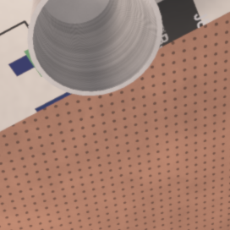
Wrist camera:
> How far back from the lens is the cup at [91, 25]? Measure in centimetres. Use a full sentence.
In this image, the depth of the cup at [91, 25] is roughly 36.9 centimetres.
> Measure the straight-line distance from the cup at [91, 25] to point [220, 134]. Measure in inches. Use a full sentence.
The straight-line distance between the cup at [91, 25] and point [220, 134] is 7.3 inches.
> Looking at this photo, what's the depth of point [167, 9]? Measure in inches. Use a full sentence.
The distance from the camera to point [167, 9] is 15.2 inches.
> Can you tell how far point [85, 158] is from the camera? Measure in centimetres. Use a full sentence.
From the viewpoint of this photo, point [85, 158] is 46.5 centimetres away.
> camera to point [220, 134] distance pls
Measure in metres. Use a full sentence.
In this image, the depth of point [220, 134] is roughly 0.485 metres.
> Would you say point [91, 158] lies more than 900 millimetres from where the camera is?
no
